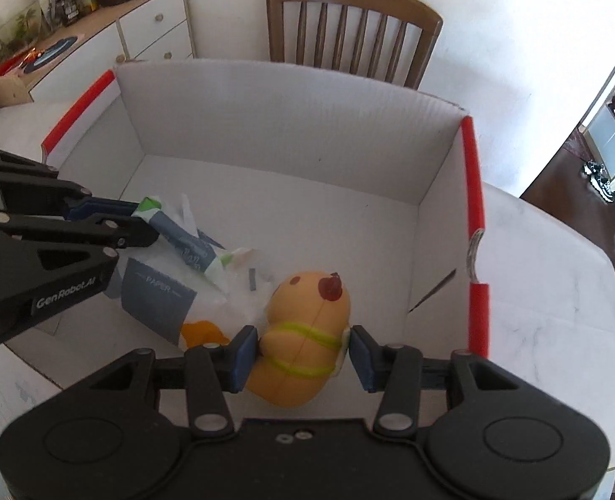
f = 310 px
Relative to the camera, the spot at pixel (219,268) sits at a depth of 169mm.
The z-distance from the camera to the spot at pixel (52,219) is 96mm.
In this photo, of the spot at pixel (72,350) and the spot at pixel (429,371), the one closer to the camera is the spot at pixel (429,371).
The spot at pixel (395,322) has a depth from the camera of 218mm.
In this image, the depth of the spot at pixel (247,24) is roughly 755mm.
From where the picture was taken, the spot at pixel (462,382) is about 69mm away.
The distance from the spot at pixel (52,219) to the spot at pixel (72,350) is 156mm.
